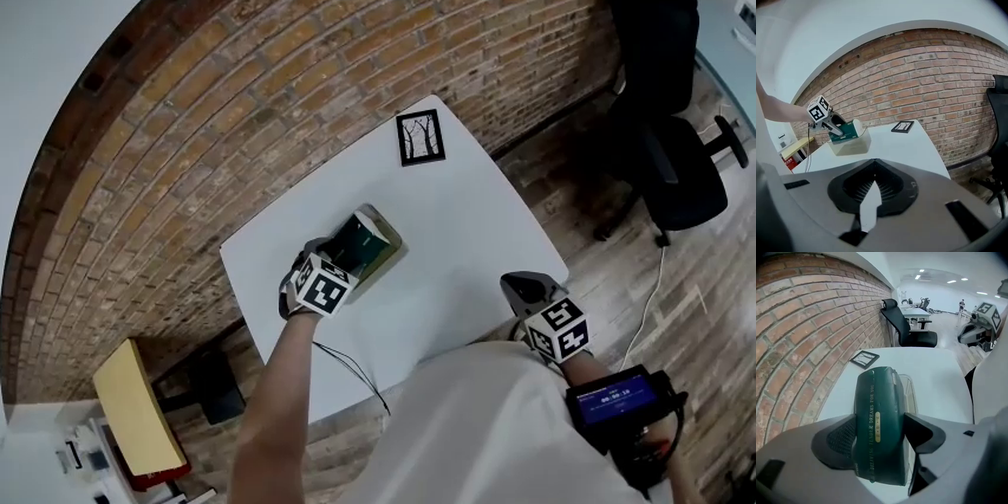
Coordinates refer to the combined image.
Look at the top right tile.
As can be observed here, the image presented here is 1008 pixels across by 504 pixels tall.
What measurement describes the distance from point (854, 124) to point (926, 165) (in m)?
0.32

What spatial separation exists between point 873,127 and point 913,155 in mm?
457

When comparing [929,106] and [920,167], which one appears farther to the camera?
[929,106]

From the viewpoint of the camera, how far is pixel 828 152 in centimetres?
41.0

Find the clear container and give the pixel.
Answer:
(851, 145)

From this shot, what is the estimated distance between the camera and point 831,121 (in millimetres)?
298

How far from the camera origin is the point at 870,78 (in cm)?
51.6

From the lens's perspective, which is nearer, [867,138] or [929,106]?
[867,138]

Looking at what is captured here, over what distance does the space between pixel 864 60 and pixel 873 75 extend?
0.488 ft

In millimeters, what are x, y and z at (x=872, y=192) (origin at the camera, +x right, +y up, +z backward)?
(-23, -184, -167)

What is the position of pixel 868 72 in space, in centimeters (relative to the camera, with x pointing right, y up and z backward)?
(-9.9, 41.6, -49.7)

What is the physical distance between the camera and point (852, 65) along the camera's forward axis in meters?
0.49

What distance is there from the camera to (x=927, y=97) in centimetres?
49.1

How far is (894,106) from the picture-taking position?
1.854ft

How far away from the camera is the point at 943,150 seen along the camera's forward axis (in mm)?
628

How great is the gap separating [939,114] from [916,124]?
246mm

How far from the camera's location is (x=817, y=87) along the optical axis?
0.62 m

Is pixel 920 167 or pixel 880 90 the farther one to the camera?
pixel 880 90
